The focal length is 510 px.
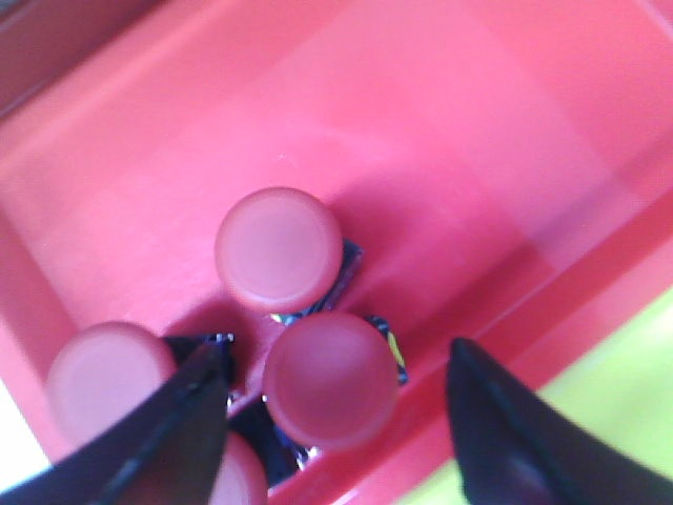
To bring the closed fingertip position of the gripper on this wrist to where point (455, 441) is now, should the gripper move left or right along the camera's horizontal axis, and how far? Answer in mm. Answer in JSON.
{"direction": "right", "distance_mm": 23}

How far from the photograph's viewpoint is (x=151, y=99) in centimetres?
24.2

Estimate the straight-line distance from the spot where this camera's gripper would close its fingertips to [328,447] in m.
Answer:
0.02

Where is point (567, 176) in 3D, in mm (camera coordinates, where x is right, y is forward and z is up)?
(97, 222, 28)

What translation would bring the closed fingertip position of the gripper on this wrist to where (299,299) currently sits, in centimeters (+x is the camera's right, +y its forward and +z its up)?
(-1.2, 2.5, 1.6)

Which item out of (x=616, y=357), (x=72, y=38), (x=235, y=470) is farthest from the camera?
(x=72, y=38)

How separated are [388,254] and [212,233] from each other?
7.8 cm

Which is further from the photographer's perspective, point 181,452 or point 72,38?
point 72,38

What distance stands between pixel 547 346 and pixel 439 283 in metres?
0.05

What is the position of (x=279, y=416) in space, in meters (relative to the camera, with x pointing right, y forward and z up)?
(-0.016, 0.134, -0.045)

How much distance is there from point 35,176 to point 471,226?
20.0cm

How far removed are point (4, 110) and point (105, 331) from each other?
0.16m

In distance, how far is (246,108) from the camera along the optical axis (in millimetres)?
237

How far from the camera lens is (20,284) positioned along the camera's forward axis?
0.703 ft

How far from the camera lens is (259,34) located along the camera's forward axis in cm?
24.2

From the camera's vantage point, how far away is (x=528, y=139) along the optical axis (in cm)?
22.5

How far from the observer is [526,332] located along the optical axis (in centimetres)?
19.5

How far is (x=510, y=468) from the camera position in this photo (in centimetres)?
7.9

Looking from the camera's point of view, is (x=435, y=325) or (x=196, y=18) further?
(x=196, y=18)

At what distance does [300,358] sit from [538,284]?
0.407ft

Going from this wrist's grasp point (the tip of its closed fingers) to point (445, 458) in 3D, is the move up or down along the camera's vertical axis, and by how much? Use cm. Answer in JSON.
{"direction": "down", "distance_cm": 4.4}

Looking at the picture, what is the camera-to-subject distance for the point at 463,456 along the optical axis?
0.10 meters

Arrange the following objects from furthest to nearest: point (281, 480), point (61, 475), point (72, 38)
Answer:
point (72, 38)
point (281, 480)
point (61, 475)

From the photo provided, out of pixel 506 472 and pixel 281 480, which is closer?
pixel 506 472

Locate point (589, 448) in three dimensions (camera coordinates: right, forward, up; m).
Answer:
(0.035, 0.073, -0.029)

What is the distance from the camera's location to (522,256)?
21.8cm

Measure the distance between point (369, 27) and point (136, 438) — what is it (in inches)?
8.29
